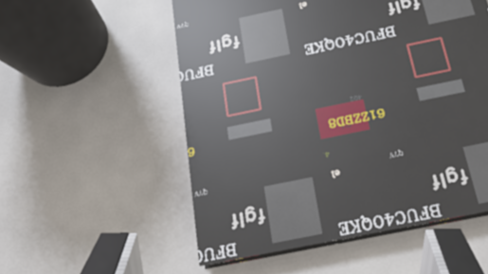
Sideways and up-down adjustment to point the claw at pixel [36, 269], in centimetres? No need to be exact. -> 11 cm to the left, 10 cm down
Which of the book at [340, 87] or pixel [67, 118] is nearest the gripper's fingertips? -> the book at [340, 87]
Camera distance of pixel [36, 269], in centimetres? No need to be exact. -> 27 cm
